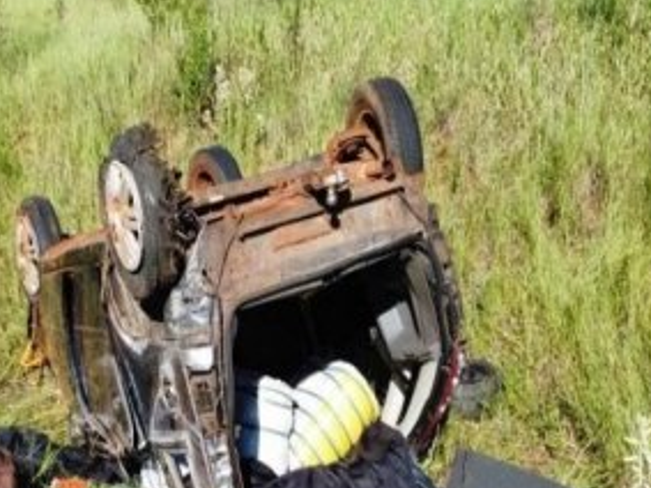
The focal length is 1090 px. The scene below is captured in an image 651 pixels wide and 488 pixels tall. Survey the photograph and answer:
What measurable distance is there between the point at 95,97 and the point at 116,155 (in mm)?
4364

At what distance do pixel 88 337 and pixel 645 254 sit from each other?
8.29ft

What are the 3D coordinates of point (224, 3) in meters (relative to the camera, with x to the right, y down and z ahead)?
(-0.86, -1.99, 9.37)

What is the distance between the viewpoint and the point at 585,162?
5.98 metres

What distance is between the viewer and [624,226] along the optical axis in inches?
214

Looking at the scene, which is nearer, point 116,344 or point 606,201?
point 116,344

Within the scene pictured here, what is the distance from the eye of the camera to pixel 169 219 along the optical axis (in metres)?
3.35

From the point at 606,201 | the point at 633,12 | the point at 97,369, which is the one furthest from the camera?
the point at 633,12

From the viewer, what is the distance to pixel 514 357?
15.7 ft

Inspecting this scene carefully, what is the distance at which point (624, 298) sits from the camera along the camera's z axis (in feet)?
15.8

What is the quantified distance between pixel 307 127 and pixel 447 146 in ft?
2.83

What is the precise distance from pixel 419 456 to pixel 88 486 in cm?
130

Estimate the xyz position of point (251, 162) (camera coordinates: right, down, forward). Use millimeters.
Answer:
(-447, -485, 6647)

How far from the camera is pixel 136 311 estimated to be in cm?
369

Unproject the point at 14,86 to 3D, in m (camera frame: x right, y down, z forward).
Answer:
(-2.34, -1.18, 8.25)

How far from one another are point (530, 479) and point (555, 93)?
11.4 feet

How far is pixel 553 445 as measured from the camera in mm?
4283

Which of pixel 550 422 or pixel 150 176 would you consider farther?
pixel 550 422

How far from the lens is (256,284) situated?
139 inches

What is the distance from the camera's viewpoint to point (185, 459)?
3.59 m

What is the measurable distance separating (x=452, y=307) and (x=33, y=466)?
1742 mm

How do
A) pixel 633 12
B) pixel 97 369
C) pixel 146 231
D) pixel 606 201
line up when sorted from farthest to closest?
pixel 633 12 → pixel 606 201 → pixel 97 369 → pixel 146 231

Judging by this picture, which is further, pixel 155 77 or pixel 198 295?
pixel 155 77
